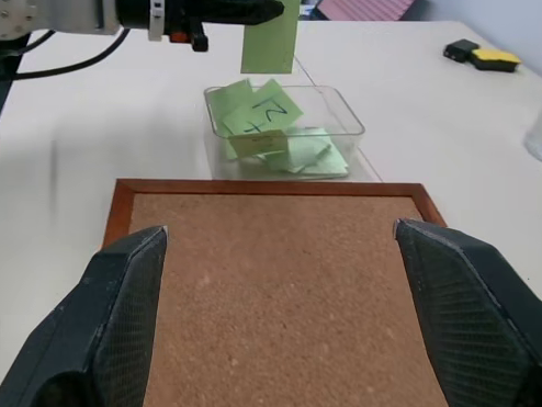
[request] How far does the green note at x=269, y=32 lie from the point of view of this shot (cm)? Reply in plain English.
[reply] The green note at x=269, y=32 appears at a camera distance of 37.3 centimeters.
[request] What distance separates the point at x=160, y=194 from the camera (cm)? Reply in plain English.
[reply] From where the picture was taken, the point at x=160, y=194 is about 37.2 centimeters away.
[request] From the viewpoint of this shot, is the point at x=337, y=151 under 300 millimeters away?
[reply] no
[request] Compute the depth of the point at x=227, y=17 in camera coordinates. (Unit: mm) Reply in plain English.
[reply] Along the camera's viewing axis, the point at x=227, y=17 is 341 millimeters out.
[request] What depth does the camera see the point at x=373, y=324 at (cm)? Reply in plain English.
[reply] The depth of the point at x=373, y=324 is 30.2 centimeters.
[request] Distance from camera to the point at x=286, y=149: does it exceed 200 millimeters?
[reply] yes
